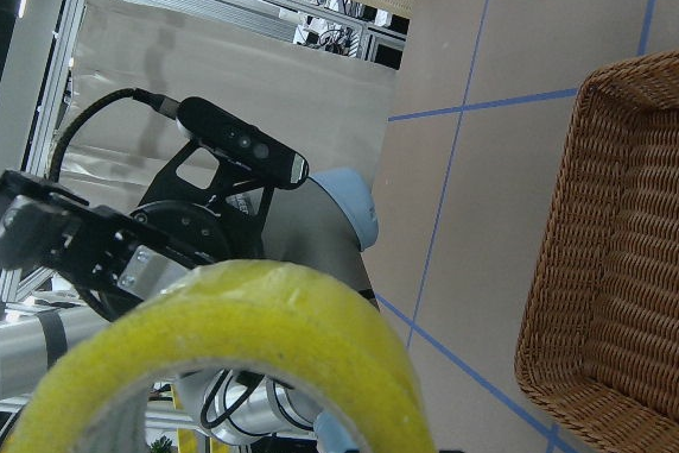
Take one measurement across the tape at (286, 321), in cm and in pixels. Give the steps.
Physical size: about 8.1 cm
Opposite edges: (56, 365), (410, 365)
Size in the image = 410 - 56 = 354 px
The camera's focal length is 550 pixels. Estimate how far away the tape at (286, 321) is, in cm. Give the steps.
Depth = focal length * physical size / size in the image = 550 * 8.1 / 354 = 12.6 cm
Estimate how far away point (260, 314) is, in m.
0.12
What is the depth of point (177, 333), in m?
0.12
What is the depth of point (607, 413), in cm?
49.9
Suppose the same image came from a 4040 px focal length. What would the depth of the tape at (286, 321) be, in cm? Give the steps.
Depth = focal length * physical size / size in the image = 4040 * 8.1 / 354 = 92.4 cm
